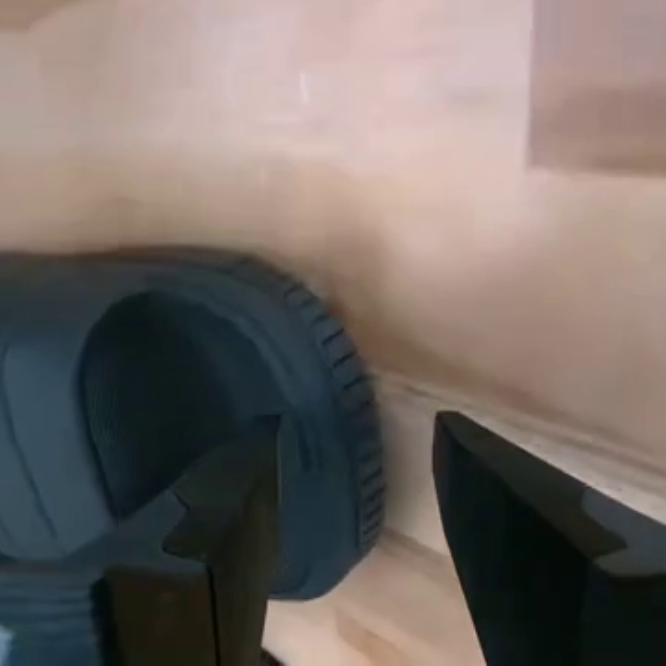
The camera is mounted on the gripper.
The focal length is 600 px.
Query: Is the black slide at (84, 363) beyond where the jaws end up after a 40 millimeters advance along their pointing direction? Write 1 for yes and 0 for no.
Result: 0
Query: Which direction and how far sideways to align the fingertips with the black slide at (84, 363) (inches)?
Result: 2.3 inches to the left
